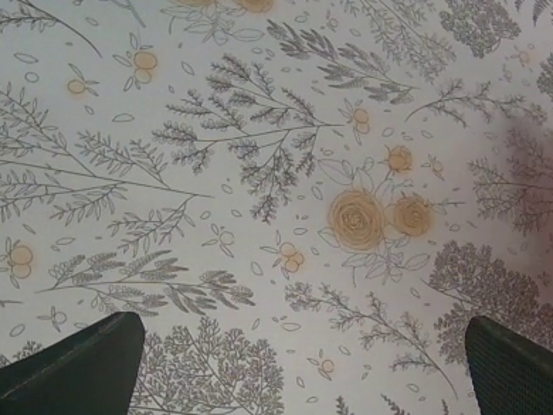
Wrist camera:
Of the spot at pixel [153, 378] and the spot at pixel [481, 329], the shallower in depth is the spot at pixel [481, 329].
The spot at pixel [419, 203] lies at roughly 0.366 meters from the camera.
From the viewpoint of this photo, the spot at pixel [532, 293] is 0.377 meters away.
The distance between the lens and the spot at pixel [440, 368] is 0.338 meters.
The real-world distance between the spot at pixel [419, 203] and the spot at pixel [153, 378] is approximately 0.200 meters.
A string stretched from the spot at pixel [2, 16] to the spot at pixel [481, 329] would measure 0.298 meters.
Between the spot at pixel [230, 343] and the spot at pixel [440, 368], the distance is 0.136 meters.
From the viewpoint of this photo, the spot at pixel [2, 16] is 0.314 meters away.
